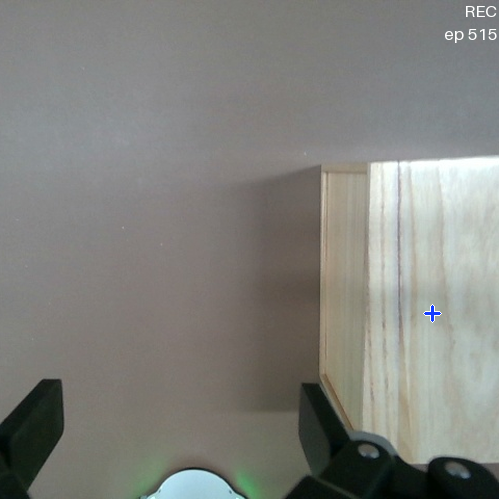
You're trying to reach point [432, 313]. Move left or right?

right

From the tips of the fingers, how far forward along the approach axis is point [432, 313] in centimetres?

25.8

